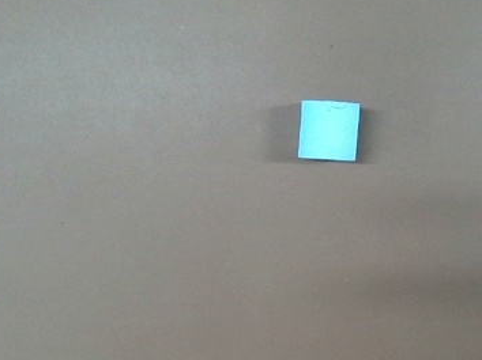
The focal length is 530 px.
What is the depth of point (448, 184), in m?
0.627
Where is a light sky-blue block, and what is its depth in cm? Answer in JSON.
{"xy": [328, 122], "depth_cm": 55.6}
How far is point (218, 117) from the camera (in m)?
0.616
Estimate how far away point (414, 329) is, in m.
0.666
